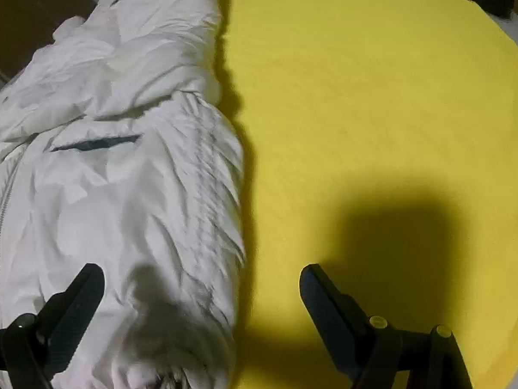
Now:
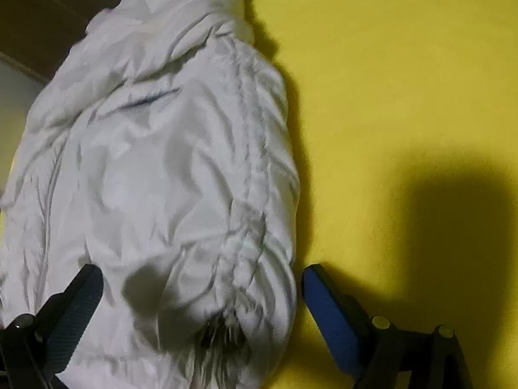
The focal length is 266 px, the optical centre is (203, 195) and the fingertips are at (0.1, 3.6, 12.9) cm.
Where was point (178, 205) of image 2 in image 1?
[131, 268]
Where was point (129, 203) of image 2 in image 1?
[83, 254]
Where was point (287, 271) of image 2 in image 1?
[229, 335]
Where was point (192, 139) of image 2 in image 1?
[148, 203]
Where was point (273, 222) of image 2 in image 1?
[219, 295]
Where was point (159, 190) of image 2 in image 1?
[113, 248]
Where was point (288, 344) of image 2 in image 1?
out of view
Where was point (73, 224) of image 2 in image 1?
[25, 260]
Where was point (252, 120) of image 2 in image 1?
[207, 194]
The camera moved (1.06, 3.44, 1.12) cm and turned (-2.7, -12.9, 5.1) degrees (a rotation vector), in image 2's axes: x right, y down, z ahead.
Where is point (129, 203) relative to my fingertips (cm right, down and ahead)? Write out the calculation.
In image 1: (83, 254)
Lens distortion: too large to triangulate
Depth ≈ 17.8 cm
Right of the camera ≈ -5.1 cm
Down from the camera ≈ 0.6 cm
Offset = (right, down, depth) - fingertips = (-5.1, 0.6, 17.8) - (0.1, 3.6, 12.9) = (-5.2, -3.0, 4.9) cm
Between the fingers? no
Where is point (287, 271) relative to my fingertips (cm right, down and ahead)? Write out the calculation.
In image 1: (229, 335)
Lens distortion: too large to triangulate
Depth ≈ 11.9 cm
Right of the camera ≈ 4.0 cm
Down from the camera ≈ 3.6 cm
Offset = (right, down, depth) - fingertips = (4.0, 3.6, 11.9) - (0.1, 3.6, 12.9) = (3.9, 0.0, -1.0) cm
Between the fingers? maybe
